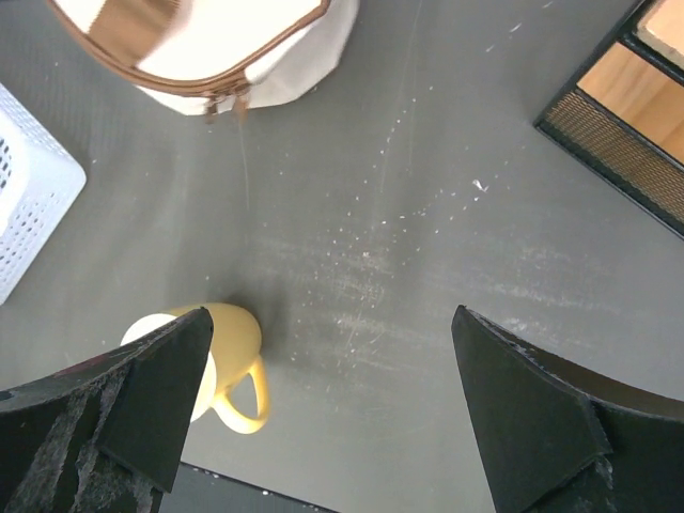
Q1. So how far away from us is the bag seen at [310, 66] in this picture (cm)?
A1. About 33 cm.

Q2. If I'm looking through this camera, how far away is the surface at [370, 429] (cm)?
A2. About 37 cm.

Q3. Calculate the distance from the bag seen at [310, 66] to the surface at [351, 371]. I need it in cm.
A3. About 26 cm.

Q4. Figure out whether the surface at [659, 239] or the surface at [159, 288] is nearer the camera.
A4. The surface at [659, 239].

